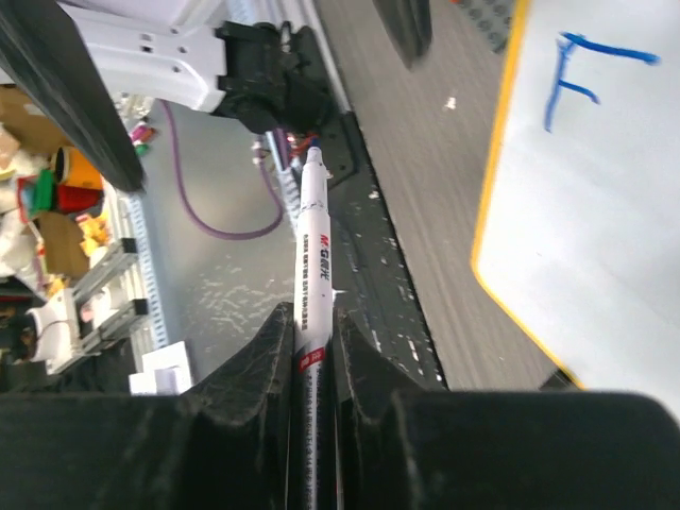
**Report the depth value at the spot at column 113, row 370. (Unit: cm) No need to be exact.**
88cm

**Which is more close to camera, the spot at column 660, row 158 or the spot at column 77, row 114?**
The spot at column 77, row 114

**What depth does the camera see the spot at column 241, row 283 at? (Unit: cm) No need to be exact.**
63cm

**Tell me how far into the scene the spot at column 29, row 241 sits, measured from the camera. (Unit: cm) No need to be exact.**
265cm

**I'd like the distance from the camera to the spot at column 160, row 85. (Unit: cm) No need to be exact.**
39cm

